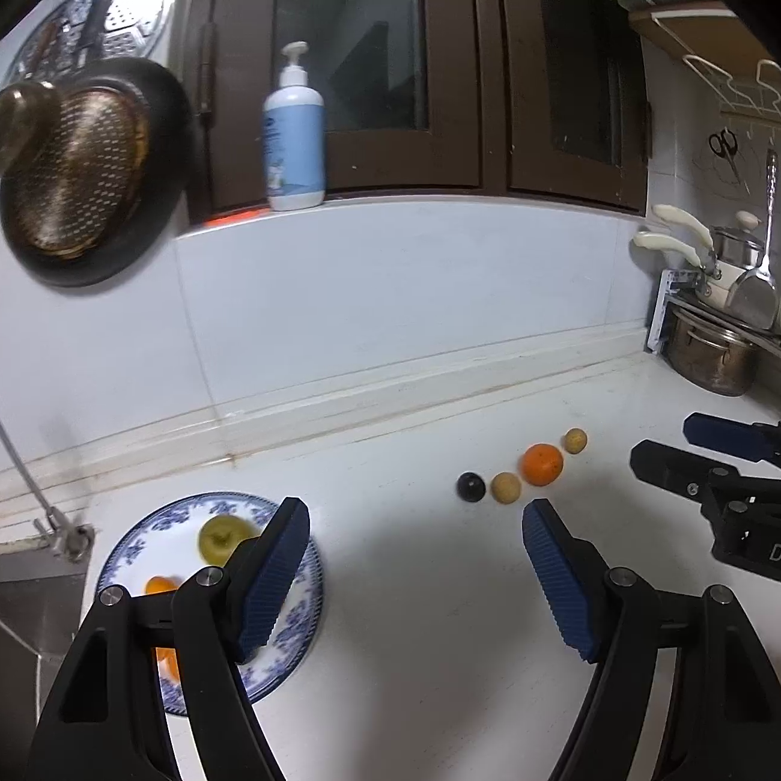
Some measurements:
Input: From the camera's view, which side of the white-and-blue bottle at column 294, row 109 faces away from the small orange fruit at column 541, row 465, left or right, so a sideways reach there won't hit the small orange fruit at column 541, row 465?
Output: left
Input: If this photo were rotated a quarter turn counterclockwise, would the white-and-blue bottle at column 294, row 109 end up above or below the small orange fruit at column 541, row 465?
Output: below
Input: In pixel coordinates with the origin at the top-left and y increasing downward, which has the smaller y value: the small orange fruit at column 541, row 465 or the white-and-blue bottle at column 294, row 109?
Output: the white-and-blue bottle
